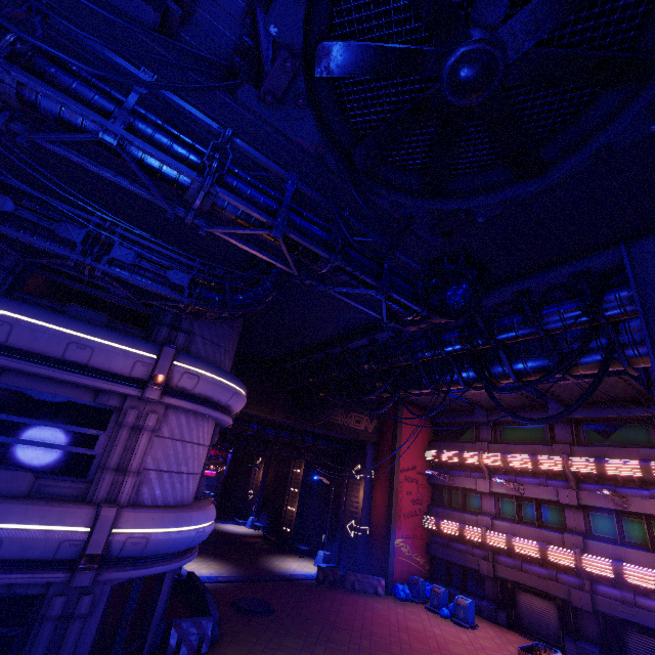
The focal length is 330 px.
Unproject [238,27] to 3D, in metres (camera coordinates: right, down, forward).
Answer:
(-1.42, -4.83, 5.26)

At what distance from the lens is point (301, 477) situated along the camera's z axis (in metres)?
31.4

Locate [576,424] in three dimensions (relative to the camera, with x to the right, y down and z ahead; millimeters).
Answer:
(15124, 5869, 19875)

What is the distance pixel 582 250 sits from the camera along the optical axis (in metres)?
8.53

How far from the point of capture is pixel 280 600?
1741 cm

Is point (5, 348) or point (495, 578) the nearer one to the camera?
point (5, 348)

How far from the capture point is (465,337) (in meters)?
11.9

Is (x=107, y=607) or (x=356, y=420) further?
(x=356, y=420)

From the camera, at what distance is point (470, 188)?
6.41 m

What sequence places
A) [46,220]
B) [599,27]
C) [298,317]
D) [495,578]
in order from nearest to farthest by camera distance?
[599,27]
[46,220]
[298,317]
[495,578]

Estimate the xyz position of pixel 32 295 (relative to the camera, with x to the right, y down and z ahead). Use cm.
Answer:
(-880, -96, 976)

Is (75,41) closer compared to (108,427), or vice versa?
(75,41)

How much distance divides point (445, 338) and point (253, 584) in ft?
59.3

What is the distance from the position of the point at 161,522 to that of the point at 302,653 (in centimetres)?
857

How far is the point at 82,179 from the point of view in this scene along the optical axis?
8.97 metres

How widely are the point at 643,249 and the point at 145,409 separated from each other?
14.2 meters

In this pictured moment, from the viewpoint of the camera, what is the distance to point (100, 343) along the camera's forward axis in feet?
31.1

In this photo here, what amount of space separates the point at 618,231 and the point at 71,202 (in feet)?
49.0

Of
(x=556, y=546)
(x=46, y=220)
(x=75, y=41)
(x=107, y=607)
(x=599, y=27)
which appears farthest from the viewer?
(x=556, y=546)

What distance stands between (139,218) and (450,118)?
9207 mm

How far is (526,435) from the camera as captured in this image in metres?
22.1

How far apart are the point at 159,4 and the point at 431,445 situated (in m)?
28.6

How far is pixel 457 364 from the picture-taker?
13.1 meters
